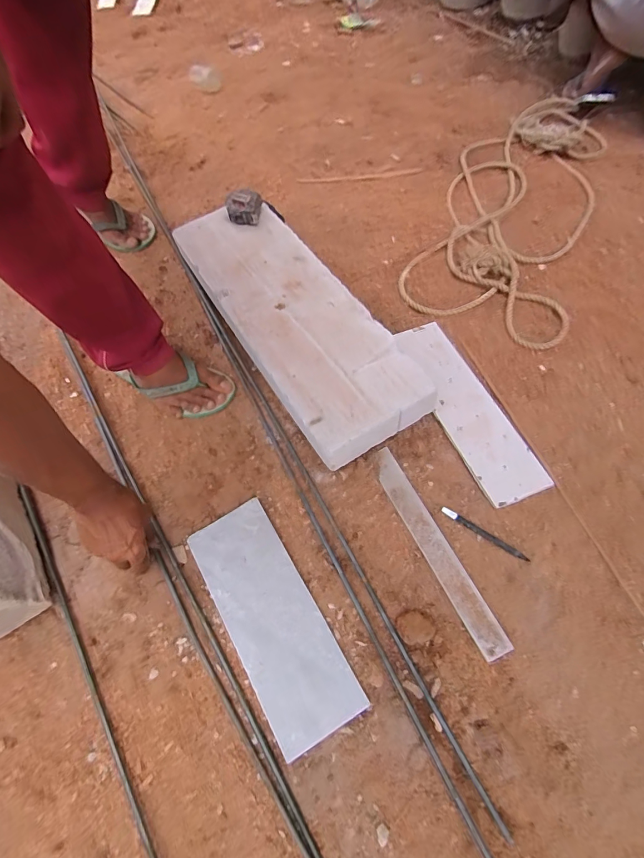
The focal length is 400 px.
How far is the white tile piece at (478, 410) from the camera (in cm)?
67.3
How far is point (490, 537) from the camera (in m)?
0.571
